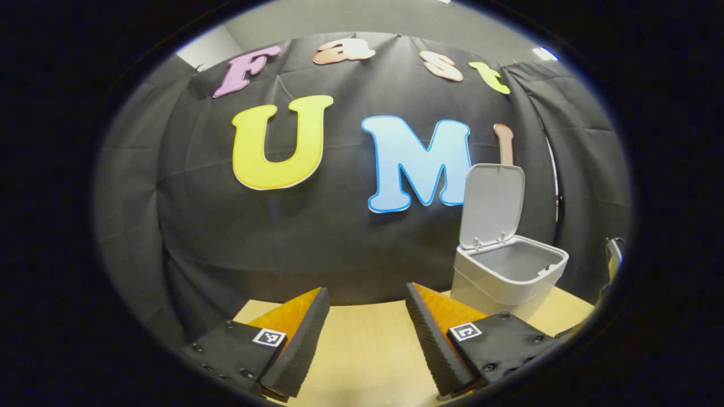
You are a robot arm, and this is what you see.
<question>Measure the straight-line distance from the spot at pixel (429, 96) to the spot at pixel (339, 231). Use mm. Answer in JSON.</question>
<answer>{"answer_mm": 560}</answer>
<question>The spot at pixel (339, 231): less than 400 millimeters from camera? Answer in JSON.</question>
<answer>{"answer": false}</answer>
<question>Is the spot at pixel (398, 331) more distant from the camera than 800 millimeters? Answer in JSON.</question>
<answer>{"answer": false}</answer>
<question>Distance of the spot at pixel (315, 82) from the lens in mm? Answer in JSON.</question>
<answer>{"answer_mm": 418}</answer>
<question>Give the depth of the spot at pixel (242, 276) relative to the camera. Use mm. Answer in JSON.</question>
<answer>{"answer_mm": 496}</answer>
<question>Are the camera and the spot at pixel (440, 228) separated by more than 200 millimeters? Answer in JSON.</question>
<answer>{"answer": true}</answer>
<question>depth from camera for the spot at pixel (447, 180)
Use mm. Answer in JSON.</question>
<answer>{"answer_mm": 482}</answer>
